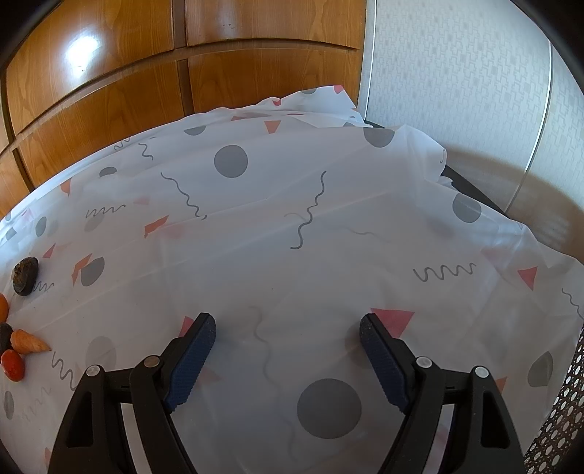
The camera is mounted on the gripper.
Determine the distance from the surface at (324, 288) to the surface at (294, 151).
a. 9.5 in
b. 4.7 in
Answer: b
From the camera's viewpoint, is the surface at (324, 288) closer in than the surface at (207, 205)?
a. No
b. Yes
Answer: b
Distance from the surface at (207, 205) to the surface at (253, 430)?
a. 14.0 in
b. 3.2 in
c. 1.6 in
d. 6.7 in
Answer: d
